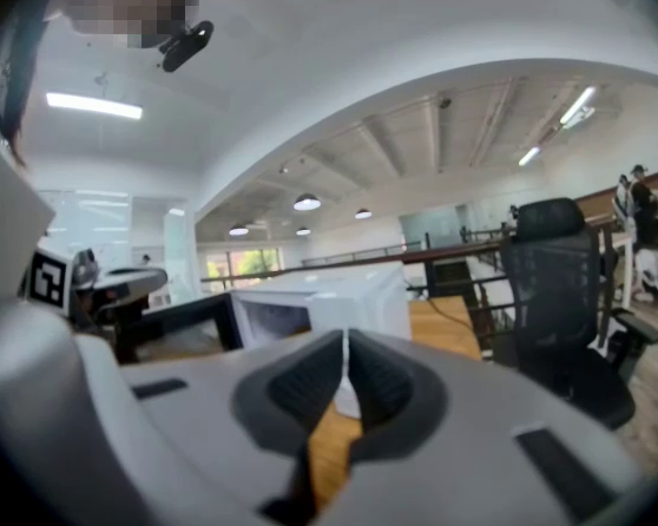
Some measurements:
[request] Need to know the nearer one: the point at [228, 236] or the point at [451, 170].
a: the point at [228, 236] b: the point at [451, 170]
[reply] b
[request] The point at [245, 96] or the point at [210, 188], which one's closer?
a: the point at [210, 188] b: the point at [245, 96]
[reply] b
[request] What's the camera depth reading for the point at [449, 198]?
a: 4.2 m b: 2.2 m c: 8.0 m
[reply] a
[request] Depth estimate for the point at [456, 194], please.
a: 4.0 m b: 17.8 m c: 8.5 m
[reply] a
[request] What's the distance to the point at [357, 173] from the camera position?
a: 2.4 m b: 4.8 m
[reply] b
